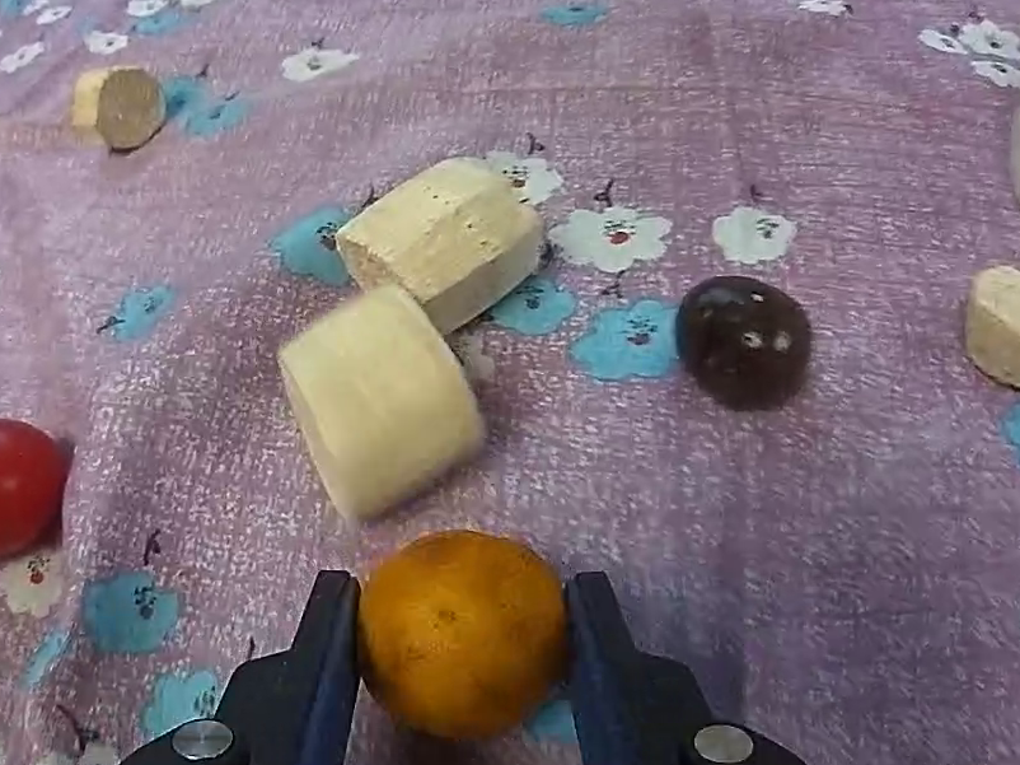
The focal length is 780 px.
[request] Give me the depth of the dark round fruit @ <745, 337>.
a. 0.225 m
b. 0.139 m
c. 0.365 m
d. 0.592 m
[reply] b
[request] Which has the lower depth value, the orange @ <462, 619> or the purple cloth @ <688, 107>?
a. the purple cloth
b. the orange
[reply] b
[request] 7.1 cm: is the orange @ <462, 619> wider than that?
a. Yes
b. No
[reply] b
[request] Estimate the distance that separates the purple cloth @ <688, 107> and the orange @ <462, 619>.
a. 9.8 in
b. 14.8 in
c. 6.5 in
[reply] c
